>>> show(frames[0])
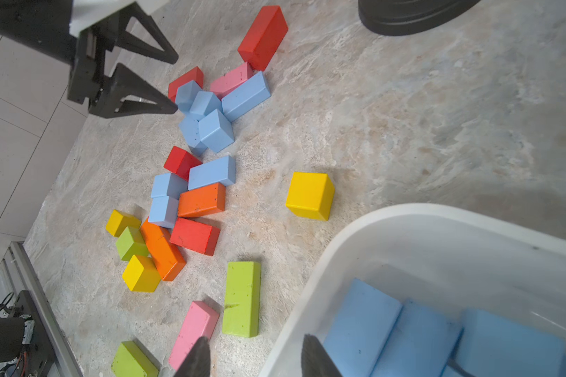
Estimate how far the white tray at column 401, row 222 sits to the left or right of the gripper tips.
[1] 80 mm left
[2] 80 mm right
2
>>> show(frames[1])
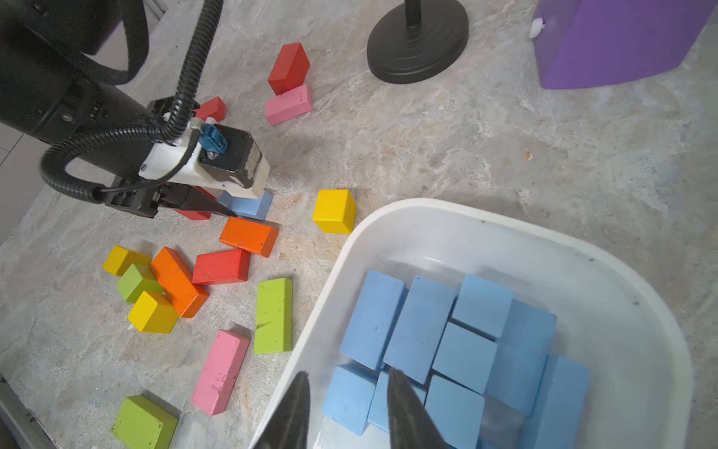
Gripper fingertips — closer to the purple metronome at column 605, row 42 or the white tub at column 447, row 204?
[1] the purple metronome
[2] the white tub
2
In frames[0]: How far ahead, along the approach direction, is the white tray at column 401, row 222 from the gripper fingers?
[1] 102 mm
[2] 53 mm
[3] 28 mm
2
